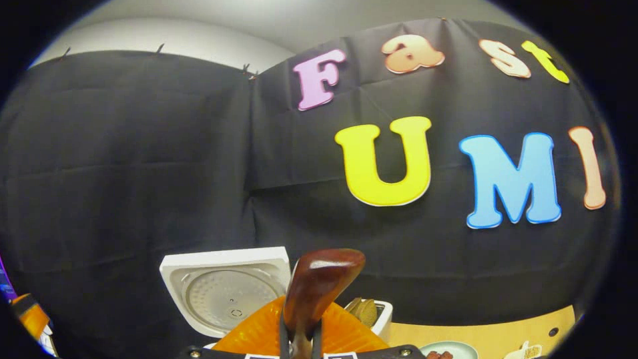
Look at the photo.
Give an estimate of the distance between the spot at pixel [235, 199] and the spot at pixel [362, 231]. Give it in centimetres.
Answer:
65.8
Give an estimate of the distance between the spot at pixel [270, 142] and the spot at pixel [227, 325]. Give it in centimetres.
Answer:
96.6
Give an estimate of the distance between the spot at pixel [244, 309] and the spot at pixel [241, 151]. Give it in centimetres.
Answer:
98.2
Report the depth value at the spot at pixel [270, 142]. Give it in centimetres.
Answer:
109.5
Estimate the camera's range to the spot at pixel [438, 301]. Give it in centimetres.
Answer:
55.2
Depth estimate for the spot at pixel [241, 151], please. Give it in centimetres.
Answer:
113.6
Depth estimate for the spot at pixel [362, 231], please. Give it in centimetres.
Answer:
75.7
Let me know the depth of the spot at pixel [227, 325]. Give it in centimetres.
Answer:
31.6
